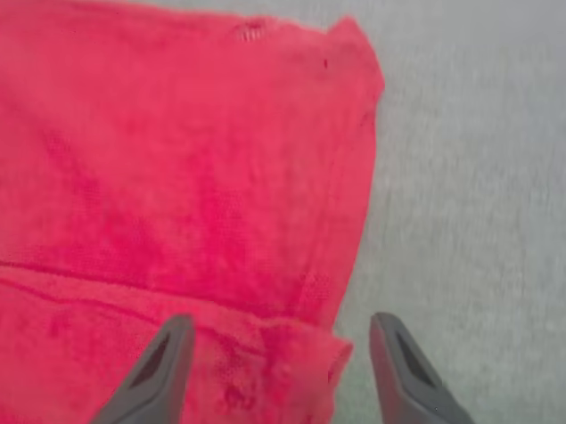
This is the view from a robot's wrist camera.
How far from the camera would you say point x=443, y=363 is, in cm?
16.5 centimeters.
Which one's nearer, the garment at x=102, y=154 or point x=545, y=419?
Point x=545, y=419.
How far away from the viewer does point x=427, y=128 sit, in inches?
8.5 inches.
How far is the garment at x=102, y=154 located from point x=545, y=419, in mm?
207 millimeters.
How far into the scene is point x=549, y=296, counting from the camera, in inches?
7.0 inches.
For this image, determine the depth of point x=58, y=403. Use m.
0.148 meters.
